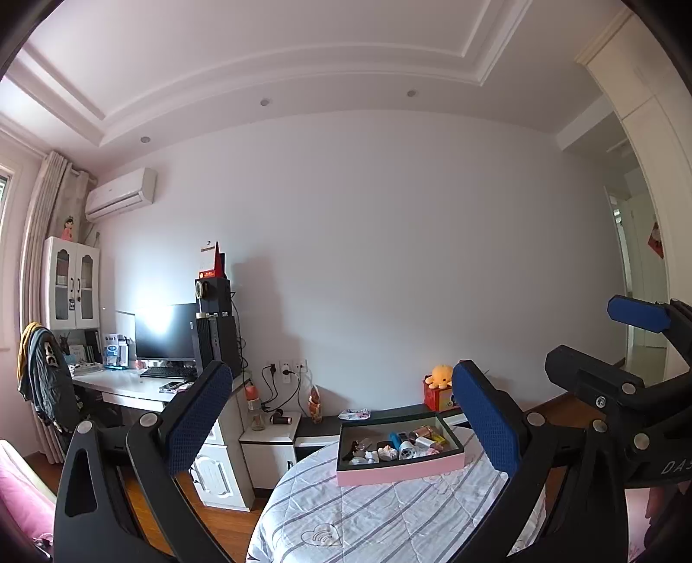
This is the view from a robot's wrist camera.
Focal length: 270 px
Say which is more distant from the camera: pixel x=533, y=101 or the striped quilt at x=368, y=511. Pixel x=533, y=101.
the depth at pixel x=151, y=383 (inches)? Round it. 49 in.
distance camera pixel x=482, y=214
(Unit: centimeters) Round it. 174 cm.
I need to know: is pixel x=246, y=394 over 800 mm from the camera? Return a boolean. True
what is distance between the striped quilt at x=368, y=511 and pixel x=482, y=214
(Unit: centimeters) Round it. 196 cm.
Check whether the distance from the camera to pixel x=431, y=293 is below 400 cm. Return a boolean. True
